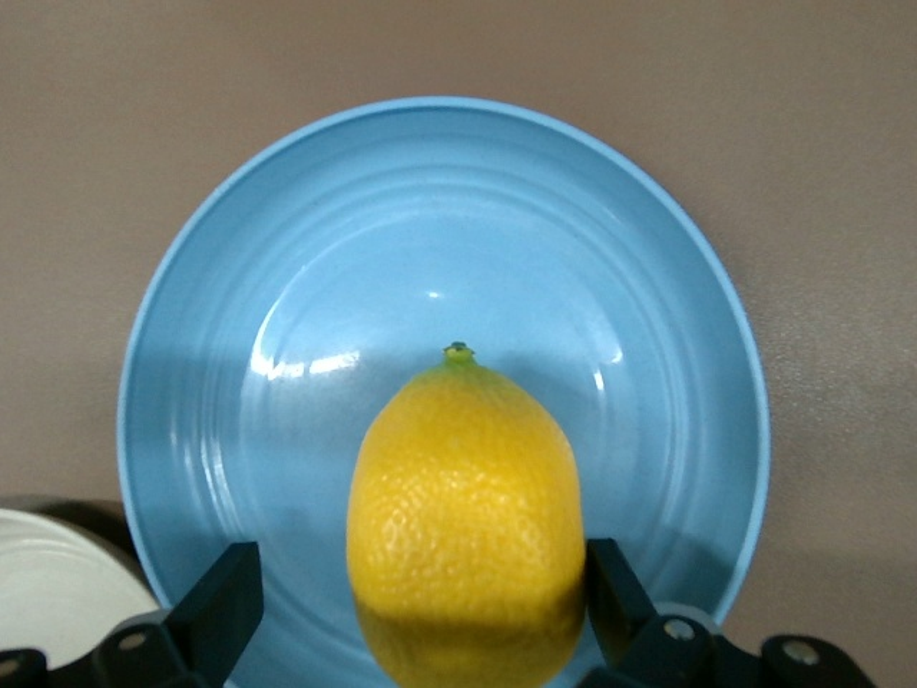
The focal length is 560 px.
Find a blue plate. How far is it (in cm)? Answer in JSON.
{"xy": [403, 228], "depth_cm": 18.7}
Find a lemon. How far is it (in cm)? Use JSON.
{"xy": [466, 543], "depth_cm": 11.8}
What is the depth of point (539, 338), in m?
0.174
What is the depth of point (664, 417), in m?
0.160
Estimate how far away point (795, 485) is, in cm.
16.3
